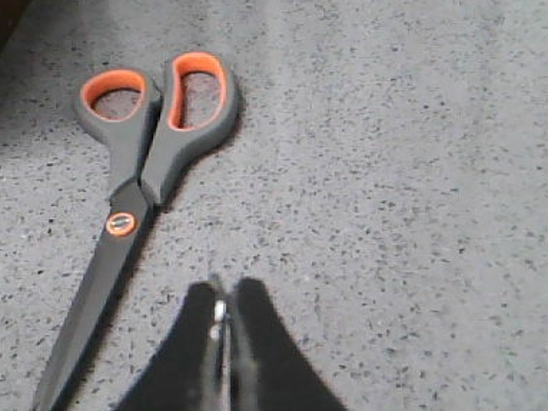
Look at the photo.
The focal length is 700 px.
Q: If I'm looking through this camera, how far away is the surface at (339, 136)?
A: Approximately 301 mm
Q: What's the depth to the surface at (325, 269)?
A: Approximately 249 mm
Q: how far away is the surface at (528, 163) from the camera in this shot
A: Approximately 281 mm
